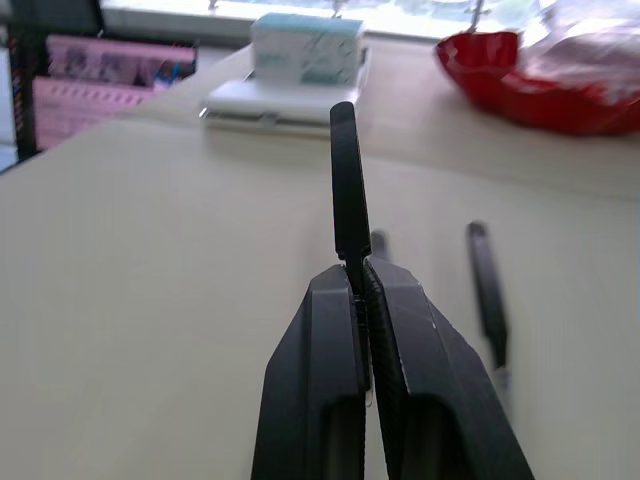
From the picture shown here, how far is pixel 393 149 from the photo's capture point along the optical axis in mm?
260

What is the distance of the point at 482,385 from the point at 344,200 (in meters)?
0.060

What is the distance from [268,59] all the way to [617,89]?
271 millimetres

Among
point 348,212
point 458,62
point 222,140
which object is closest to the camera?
point 348,212

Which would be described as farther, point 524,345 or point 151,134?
point 151,134

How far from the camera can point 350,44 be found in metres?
0.312

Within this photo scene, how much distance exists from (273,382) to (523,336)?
0.114m

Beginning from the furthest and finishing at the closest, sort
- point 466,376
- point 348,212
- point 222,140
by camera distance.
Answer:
point 222,140, point 348,212, point 466,376

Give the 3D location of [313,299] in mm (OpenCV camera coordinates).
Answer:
(-1, 11, 74)

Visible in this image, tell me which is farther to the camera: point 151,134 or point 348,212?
point 151,134

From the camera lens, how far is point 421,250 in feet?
0.576

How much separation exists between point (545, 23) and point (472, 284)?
0.300 meters

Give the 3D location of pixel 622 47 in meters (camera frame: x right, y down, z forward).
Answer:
(0.230, -0.146, 0.294)

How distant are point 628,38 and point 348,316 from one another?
36.2 centimetres

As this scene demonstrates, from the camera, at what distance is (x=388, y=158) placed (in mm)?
249

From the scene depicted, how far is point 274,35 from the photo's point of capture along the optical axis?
324 mm

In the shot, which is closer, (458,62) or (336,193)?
(336,193)

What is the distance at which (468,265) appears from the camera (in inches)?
6.64

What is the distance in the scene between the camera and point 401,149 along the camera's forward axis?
260 millimetres

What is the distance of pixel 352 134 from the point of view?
0.122 m

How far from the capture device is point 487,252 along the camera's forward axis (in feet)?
0.550

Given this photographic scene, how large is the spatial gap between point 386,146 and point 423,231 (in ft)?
0.318

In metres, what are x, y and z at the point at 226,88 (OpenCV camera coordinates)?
(-0.073, -0.118, 0.307)
